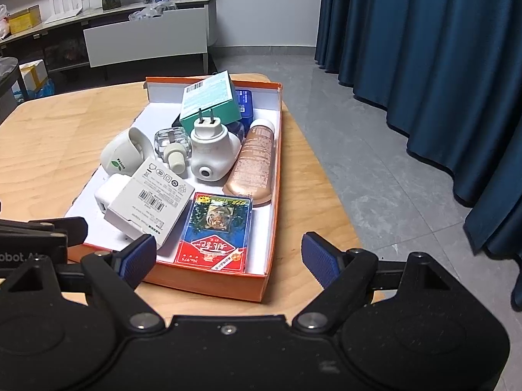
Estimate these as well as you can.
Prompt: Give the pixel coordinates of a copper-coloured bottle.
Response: (254, 162)

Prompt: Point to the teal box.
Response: (210, 101)

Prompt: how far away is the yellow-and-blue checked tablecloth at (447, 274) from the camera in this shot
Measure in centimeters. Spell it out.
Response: Not in this picture

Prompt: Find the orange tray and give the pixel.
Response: (263, 277)

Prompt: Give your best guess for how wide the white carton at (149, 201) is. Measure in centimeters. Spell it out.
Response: Six centimetres

